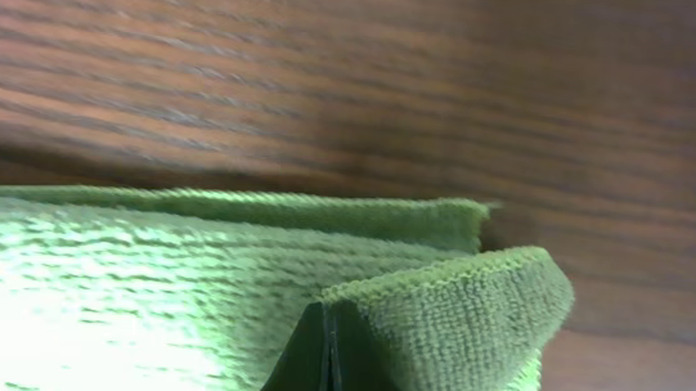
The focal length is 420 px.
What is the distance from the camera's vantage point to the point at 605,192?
5.18 inches

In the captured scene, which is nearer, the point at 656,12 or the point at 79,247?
the point at 79,247

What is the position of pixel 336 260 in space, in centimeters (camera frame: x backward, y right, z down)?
(-11.6, -0.3, 1.8)

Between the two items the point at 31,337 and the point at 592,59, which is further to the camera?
the point at 592,59

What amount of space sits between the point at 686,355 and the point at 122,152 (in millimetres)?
183

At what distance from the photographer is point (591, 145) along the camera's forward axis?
130 millimetres

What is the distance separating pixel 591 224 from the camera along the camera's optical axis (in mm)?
132

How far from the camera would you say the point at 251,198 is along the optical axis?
11.8cm

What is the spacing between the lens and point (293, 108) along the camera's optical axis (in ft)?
0.39

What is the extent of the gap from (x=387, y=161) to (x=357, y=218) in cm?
1.9

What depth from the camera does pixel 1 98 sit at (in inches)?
4.38

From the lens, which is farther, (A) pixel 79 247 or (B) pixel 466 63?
(B) pixel 466 63

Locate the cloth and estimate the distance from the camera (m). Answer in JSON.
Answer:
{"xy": [109, 297], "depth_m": 0.106}

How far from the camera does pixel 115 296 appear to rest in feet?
0.35

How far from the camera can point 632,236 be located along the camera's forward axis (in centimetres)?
13.3

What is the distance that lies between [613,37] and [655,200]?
5.2 cm

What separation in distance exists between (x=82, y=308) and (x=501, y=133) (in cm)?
12.6

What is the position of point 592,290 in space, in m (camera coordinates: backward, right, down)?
(-0.133, 0.075, 0.029)
